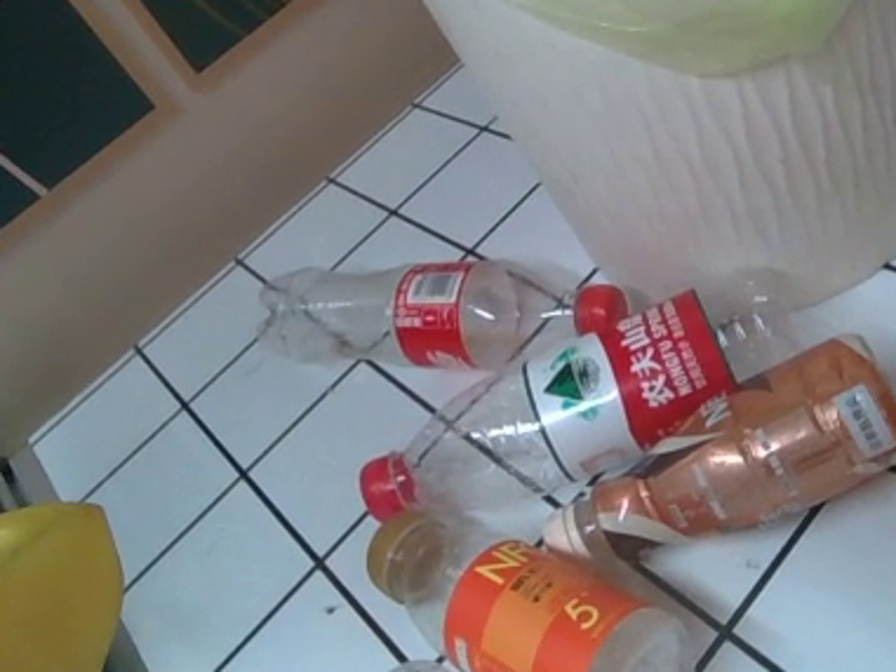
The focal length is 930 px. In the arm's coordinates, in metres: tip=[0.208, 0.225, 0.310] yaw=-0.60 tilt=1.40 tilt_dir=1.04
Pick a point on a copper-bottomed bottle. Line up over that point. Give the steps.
Copper-bottomed bottle: at (814, 424)
Going straight down, the gripper lands: below the image
Gap right in the image ≈ 0.018 m
Gap up in the image ≈ 0.186 m
Image right, in the arm's axes = (cos(yaw), sin(yaw)) = (cos(-0.60), sin(-0.60)) = (0.825, -0.565)
Image up, in the arm's axes = (-sin(yaw), cos(yaw)) = (0.565, 0.825)
Move = gap right · image right + gap up · image up = 0.018 · (0.825, -0.565) + 0.186 · (0.565, 0.825) = (0.120, 0.143) m
New position = tip + move = (0.208, 0.225) + (0.120, 0.143) = (0.328, 0.368) m
Length of the move = √(0.120² + 0.143²) = 0.187 m
Lined up to begin with (within 0.02 m)? 0.187 ≥ 0.02, so no
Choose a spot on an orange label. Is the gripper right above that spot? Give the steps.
Orange label: at (527, 628)
Going straight down, the gripper lands: below the image
Gap right in the image ≈ -0.104 m
Gap up in the image ≈ 0.127 m
Image right, in the arm's axes = (cos(yaw), sin(yaw)) = (cos(-0.60), sin(-0.60)) = (0.825, -0.565)
Image up, in the arm's axes = (-sin(yaw), cos(yaw)) = (0.565, 0.825)
Move = gap right · image right + gap up · image up = -0.104 · (0.825, -0.565) + 0.127 · (0.565, 0.825) = (-0.014, 0.164) m
New position = tip + move = (0.208, 0.225) + (-0.014, 0.164) = (0.194, 0.389) m
Length of the move = √((-0.014)² + 0.164²) = 0.165 m
Lined up (within 0.02 m)? 0.165 ≥ 0.02, so no
